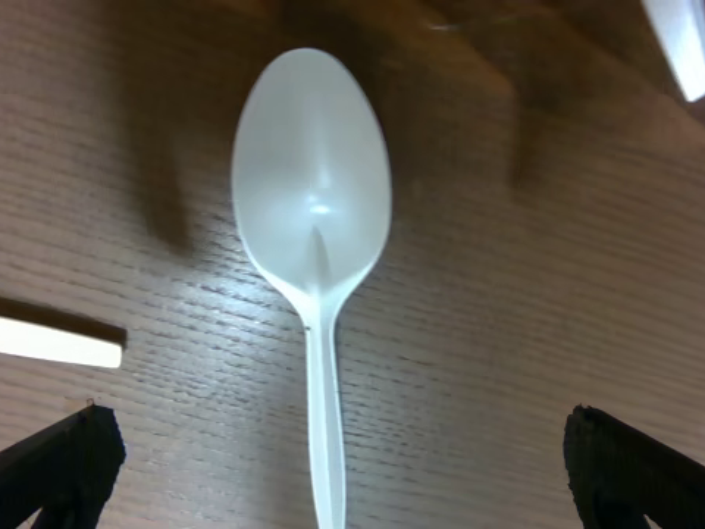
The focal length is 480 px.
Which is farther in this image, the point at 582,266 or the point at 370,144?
the point at 582,266

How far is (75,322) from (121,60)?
0.07 m

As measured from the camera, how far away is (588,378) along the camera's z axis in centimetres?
15.3

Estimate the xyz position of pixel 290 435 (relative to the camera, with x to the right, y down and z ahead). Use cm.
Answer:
(-2.0, 5.5, 15.4)

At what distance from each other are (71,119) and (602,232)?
0.463 feet

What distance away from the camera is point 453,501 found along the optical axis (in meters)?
0.17

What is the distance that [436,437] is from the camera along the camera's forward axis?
158 mm

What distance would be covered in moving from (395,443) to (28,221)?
0.13 m

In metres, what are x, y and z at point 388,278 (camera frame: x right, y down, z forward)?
(0.010, 0.004, 0.134)

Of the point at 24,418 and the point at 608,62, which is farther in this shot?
the point at 24,418

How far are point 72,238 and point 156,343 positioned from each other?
0.04 metres

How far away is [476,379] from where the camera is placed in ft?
0.49

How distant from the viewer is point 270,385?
145mm

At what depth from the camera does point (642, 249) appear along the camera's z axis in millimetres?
137

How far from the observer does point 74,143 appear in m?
0.11

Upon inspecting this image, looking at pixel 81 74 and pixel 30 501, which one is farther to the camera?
pixel 81 74

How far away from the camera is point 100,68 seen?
0.354ft

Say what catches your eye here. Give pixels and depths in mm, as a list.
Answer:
- white spoon (310, 175): 116 mm
